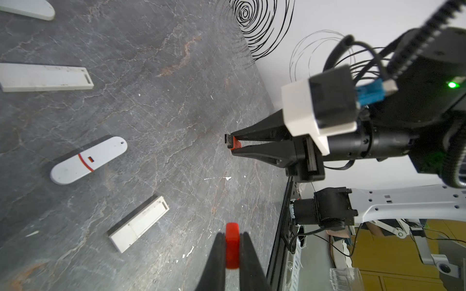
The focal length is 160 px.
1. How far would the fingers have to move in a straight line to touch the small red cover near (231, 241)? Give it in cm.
0.7 cm
